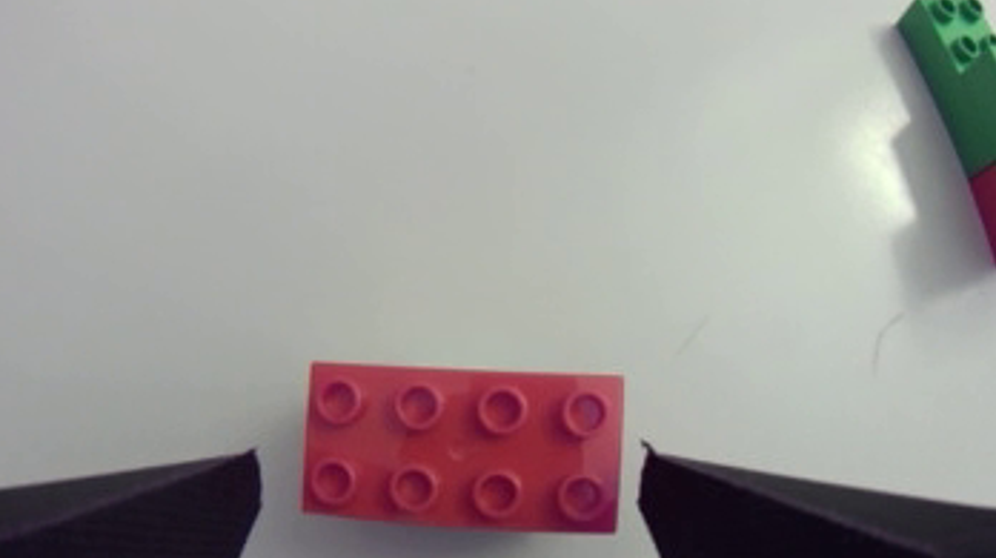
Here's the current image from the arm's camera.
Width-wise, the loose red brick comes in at 3 centimeters.
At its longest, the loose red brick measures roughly 6 centimeters.
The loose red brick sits 12 centimeters from the camera.
